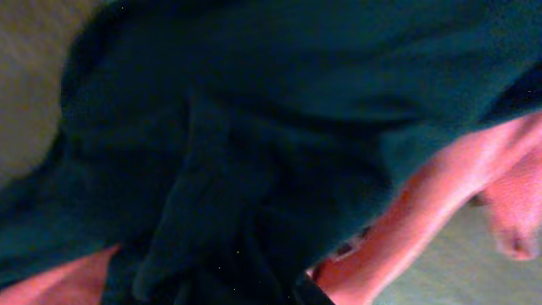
Relative to the garment seen at (258, 112), is the fabric seen at (487, 168) up or down in the image?
Options: down | up
down

Which side of the image would the fabric seen at (487, 168) move toward on its way to the garment seen at (258, 112), the left or the right?
Options: left | right
left

